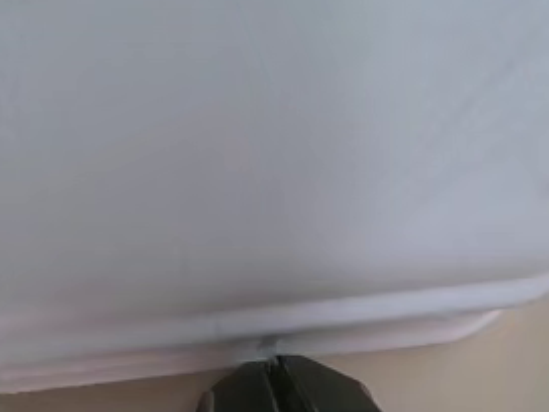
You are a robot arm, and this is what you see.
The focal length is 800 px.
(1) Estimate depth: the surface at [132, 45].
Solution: 0.098 meters from the camera.
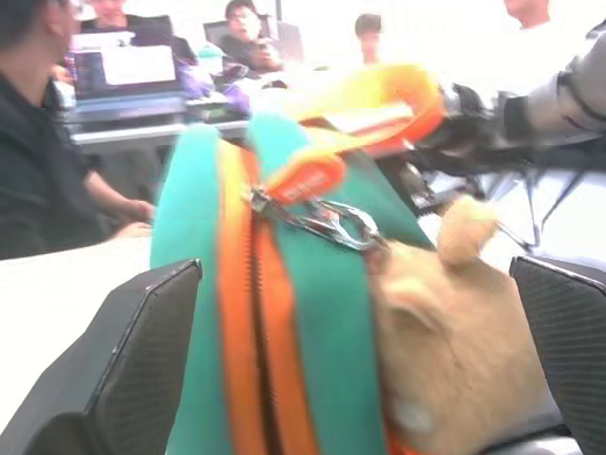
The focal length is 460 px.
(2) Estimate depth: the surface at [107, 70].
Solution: 1.274 meters from the camera.
